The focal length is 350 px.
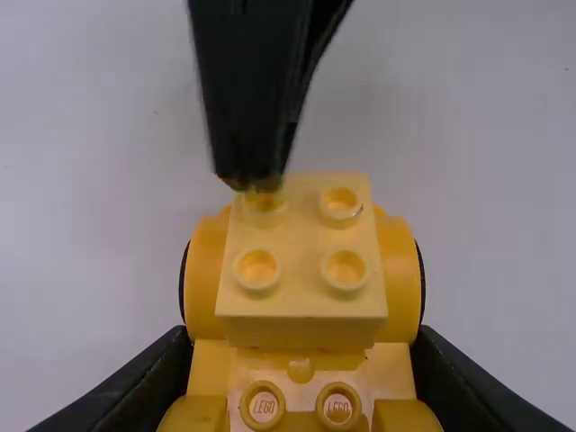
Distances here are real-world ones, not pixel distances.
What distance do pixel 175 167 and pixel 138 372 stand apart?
93 mm

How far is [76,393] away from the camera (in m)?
0.099

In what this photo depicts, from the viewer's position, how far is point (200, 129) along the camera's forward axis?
0.154 metres

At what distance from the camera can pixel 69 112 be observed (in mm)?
163

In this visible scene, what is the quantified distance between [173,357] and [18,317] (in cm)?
7.1

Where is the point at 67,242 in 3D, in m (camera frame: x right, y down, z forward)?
(-0.082, 0.008, 0.125)

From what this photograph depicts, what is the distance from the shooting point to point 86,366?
0.103 meters

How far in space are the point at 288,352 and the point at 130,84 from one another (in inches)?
6.18

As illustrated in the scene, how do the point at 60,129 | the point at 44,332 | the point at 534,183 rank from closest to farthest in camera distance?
the point at 44,332
the point at 534,183
the point at 60,129

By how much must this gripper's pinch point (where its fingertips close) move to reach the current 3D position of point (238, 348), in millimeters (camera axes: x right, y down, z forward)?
(-14, -4, -13)

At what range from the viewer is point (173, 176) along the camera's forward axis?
0.460 ft

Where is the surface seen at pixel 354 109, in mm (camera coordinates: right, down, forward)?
(26, -50, 158)

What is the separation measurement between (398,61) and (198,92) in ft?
0.329

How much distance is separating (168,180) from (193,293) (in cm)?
7.1

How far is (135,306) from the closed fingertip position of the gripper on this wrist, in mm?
55

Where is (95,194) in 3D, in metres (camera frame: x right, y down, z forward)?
(-0.078, -0.010, 0.137)

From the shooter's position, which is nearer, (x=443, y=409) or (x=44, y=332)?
(x=443, y=409)

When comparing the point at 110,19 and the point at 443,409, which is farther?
the point at 110,19

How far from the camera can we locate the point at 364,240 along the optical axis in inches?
2.90

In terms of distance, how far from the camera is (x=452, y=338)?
0.340 ft

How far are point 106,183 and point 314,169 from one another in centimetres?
8.3

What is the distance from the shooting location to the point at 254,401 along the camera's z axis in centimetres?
7.6

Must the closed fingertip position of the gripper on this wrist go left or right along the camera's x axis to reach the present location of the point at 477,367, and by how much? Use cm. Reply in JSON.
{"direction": "right", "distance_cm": 3.6}

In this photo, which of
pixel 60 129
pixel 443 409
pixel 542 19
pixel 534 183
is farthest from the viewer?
pixel 542 19

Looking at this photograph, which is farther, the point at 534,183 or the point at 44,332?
the point at 534,183

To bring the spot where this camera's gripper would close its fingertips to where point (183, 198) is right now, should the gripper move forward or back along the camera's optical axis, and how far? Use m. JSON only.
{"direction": "forward", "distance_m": 0.039}

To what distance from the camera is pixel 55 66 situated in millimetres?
183
